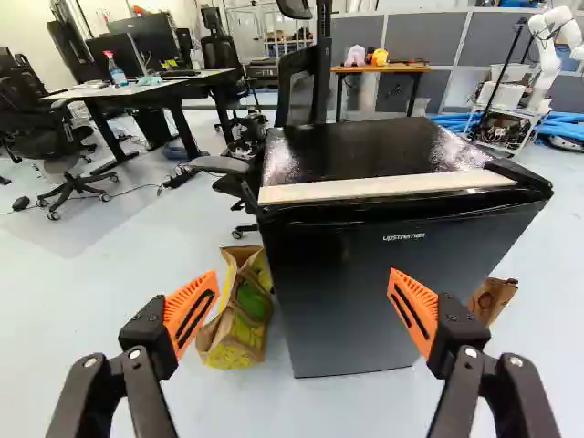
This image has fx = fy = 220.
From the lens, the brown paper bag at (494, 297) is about 79 cm away.
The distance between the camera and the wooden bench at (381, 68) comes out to 232 cm.
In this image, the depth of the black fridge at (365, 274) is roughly 42 cm.
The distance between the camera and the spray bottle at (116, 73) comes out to 154 cm.
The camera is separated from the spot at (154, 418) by 8 cm.
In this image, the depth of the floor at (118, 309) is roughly 111 cm.
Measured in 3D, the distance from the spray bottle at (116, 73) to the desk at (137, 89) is 42 cm.
